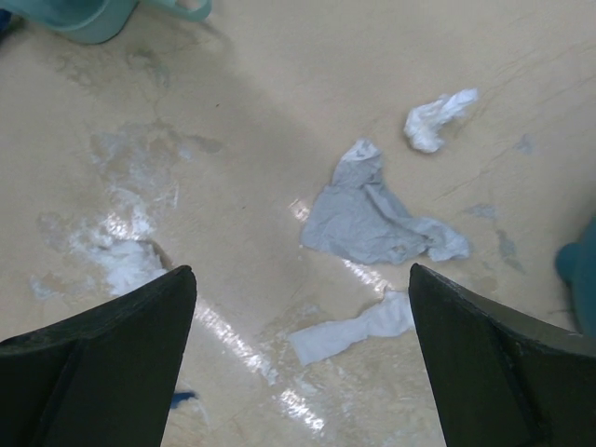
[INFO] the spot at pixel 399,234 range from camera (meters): 0.306
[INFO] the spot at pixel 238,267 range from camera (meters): 0.312
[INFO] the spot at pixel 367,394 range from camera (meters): 0.306
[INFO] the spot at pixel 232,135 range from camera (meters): 0.319
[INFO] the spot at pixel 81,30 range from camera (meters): 0.296
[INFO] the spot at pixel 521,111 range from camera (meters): 0.323
